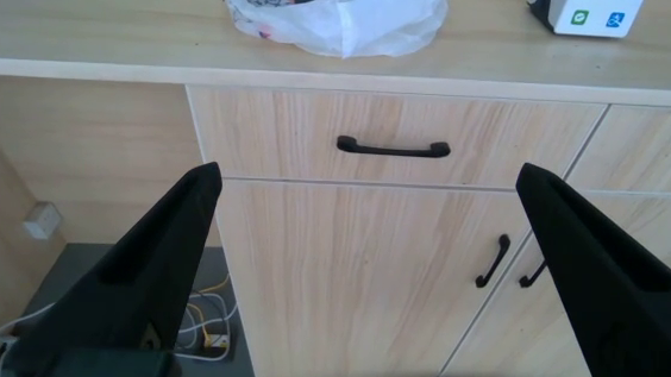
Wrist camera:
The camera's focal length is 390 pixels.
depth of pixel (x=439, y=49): 453 mm
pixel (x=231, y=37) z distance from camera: 453 mm
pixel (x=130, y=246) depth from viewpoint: 90 mm
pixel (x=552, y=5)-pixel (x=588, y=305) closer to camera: pixel (x=588, y=305)
